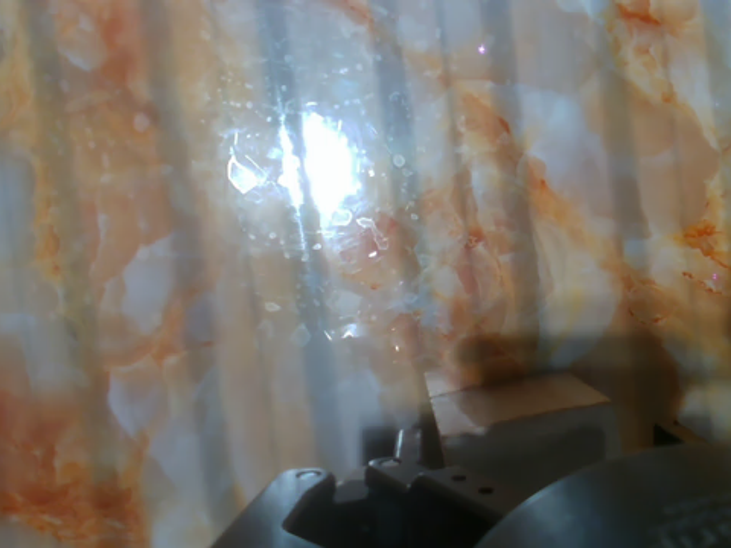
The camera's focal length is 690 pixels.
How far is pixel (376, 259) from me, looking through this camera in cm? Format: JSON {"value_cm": 28.3}
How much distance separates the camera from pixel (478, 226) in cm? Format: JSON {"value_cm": 28.1}
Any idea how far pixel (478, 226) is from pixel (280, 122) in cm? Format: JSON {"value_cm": 9.1}
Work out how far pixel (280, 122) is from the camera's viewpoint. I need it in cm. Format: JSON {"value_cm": 28.2}
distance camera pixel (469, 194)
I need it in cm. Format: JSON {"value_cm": 28.1}
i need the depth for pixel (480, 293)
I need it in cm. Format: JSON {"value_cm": 28.2}
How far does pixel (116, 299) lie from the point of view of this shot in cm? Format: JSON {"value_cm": 28.6}
